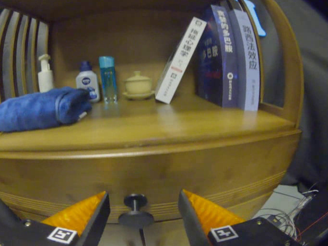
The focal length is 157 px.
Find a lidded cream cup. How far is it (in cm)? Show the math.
Position in the image: (139, 85)
Opposite edges: (124, 85), (152, 85)
Apparent size = 152 - 124 = 28 px
Real size ≈ 6.8 cm
Distance = focal length * real size / apparent size = 157 * 6.8 / 28 = 38.1 cm
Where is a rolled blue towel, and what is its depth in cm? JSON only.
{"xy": [42, 109], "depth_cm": 19.3}
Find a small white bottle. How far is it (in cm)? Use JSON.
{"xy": [88, 81], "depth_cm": 38.1}
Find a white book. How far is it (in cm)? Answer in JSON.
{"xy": [179, 61], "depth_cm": 28.5}
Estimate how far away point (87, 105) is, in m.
0.302
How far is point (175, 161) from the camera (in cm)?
15.2
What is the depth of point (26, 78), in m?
0.287
